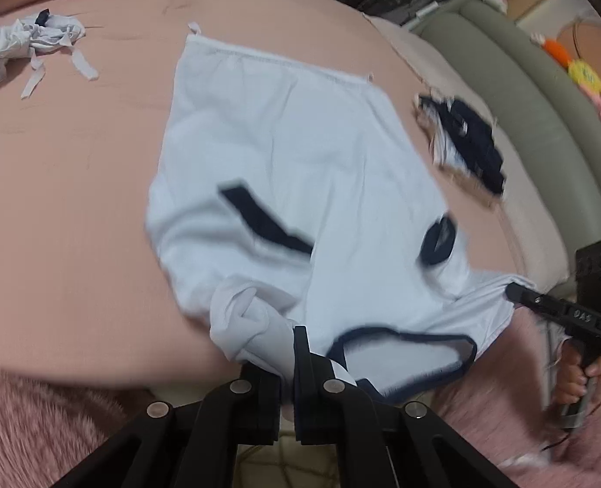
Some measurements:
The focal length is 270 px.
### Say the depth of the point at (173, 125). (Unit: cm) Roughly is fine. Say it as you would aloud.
twenty centimetres

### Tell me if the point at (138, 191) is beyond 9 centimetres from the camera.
yes

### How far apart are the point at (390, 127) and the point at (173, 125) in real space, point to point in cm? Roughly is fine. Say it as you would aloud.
thirty-two centimetres

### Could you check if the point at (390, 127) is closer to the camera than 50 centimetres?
yes

